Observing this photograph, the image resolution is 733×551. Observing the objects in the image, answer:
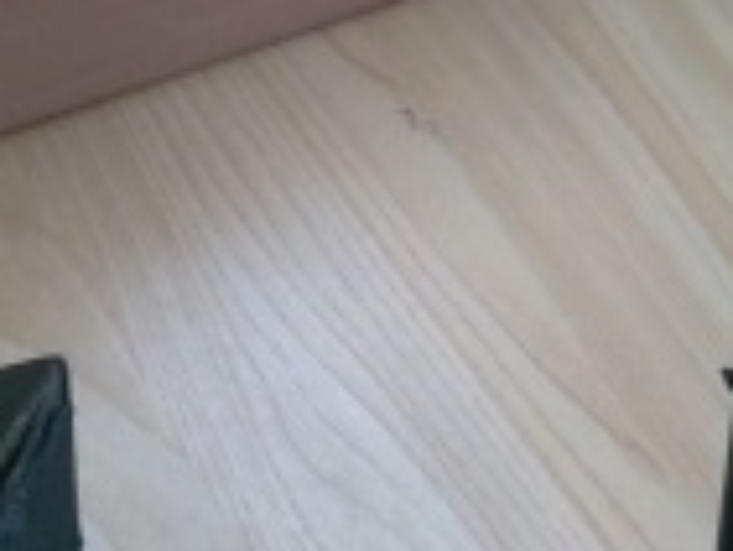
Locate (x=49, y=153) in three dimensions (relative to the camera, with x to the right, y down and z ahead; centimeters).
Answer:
(-7.0, -2.7, 24.9)

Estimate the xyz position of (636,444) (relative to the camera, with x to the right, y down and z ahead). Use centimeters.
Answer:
(6.2, 3.9, 26.2)

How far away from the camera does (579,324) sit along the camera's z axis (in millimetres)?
273

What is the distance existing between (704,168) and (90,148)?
16.3cm

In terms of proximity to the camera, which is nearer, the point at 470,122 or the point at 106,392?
the point at 106,392

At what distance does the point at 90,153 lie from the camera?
0.827ft

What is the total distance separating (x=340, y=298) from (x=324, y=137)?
0.04 metres

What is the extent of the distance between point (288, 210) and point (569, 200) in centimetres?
7.5

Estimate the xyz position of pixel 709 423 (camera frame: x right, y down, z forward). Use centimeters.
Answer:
(8.1, 3.6, 27.2)

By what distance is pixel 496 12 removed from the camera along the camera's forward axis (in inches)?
12.32

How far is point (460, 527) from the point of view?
23.8cm

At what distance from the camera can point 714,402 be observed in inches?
10.84

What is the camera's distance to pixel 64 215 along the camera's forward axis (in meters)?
0.24

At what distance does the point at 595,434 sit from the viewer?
0.26 m

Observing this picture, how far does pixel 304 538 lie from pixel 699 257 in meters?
0.13

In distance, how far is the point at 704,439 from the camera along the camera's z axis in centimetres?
26.9

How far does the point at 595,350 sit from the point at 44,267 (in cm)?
12.9

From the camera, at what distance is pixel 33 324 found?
8.97 inches

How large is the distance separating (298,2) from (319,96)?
24 mm
